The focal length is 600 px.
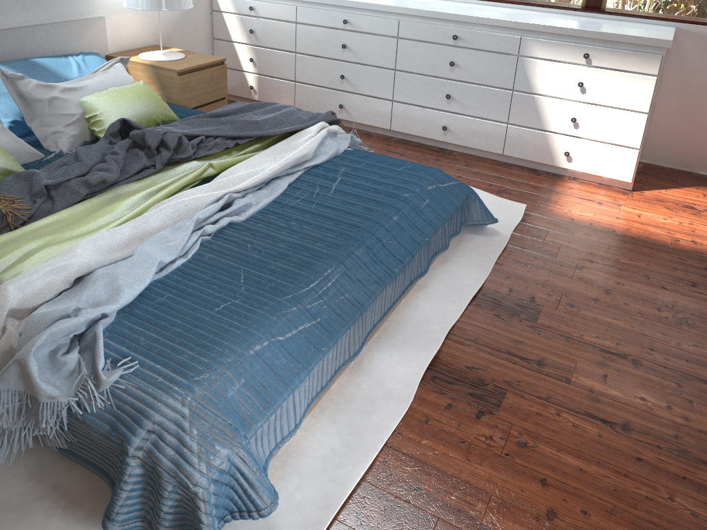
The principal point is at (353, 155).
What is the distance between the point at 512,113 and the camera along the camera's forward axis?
12.0 ft

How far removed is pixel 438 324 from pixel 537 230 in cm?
100

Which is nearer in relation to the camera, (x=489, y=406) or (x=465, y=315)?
(x=489, y=406)

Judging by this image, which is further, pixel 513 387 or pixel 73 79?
pixel 73 79

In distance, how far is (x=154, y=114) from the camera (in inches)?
121

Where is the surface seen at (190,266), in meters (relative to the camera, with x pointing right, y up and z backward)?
(-0.53, -0.36, -1.96)

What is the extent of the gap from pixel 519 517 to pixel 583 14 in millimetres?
3140

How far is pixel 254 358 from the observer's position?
5.27 ft

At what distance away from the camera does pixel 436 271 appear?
253cm

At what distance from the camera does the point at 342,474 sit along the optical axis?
159cm

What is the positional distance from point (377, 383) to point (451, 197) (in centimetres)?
105

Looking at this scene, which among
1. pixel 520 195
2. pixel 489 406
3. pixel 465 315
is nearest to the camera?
pixel 489 406

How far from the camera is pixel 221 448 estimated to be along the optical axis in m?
1.38

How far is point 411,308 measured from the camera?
228 centimetres

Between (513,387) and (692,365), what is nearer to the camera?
(513,387)

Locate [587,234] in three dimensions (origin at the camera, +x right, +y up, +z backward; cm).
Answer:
(115, -39, -296)

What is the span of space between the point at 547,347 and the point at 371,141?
2118 mm

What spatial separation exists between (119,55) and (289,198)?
6.27ft

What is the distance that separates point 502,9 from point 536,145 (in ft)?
3.16

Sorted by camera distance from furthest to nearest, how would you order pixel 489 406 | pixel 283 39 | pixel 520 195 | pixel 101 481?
pixel 283 39
pixel 520 195
pixel 489 406
pixel 101 481

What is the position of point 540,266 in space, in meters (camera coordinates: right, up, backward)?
(0.83, -0.49, -2.66)

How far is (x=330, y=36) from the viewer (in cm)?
410

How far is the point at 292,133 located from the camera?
3.05m
